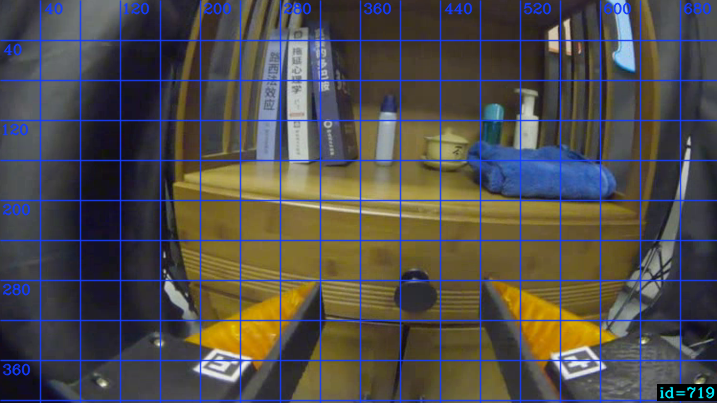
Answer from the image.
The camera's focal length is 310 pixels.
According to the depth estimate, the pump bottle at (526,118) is 0.492 m from the camera.
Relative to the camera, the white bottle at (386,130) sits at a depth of 0.519 m.
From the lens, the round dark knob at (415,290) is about 0.265 m away.
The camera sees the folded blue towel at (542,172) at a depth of 0.317 m.
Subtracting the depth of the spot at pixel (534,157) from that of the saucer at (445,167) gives 0.152 m.
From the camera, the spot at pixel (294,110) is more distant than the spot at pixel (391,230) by 0.181 m.
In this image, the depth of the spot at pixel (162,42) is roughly 0.544 m.
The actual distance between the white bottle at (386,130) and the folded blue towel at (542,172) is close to 0.281 m.
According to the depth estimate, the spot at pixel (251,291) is 0.329 m from the camera.
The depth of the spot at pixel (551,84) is 0.515 m.
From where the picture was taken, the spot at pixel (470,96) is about 0.571 m away.
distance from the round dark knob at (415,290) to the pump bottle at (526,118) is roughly 0.430 m
